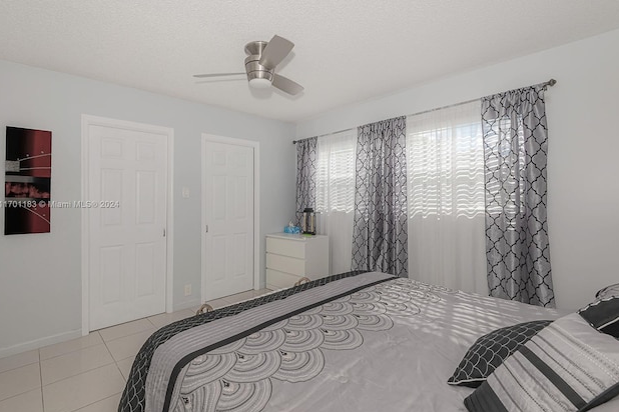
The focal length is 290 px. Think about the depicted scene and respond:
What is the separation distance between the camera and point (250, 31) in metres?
2.10

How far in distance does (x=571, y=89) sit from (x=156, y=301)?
4534 millimetres

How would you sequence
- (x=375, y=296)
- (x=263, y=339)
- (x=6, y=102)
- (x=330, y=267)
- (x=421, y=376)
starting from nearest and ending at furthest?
(x=421, y=376) → (x=263, y=339) → (x=375, y=296) → (x=6, y=102) → (x=330, y=267)

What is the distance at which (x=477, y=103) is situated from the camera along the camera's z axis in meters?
2.76

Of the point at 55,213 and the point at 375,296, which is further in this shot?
the point at 55,213

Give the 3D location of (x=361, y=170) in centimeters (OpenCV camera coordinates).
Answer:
(66, -45, 370)

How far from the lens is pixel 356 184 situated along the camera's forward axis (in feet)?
12.3

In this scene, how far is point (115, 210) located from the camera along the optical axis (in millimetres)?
3141

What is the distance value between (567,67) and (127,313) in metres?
4.77

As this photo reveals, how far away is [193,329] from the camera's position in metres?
1.50

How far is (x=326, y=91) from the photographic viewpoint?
331 centimetres

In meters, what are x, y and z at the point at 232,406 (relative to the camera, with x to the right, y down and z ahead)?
(-0.26, 0.69, 1.01)

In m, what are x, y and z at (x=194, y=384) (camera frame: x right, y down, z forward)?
(-0.44, 0.69, 1.12)

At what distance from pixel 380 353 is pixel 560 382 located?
65 centimetres

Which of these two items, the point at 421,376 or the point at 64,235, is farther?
the point at 64,235

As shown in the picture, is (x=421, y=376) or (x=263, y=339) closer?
(x=421, y=376)

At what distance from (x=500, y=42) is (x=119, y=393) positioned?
12.7 feet

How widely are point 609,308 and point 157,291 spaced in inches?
150

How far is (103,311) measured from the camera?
3077mm

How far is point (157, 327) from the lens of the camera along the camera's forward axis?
3.12 metres

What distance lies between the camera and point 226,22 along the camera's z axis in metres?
2.00

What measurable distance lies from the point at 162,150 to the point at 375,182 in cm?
254

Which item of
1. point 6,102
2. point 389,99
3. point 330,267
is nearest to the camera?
point 6,102
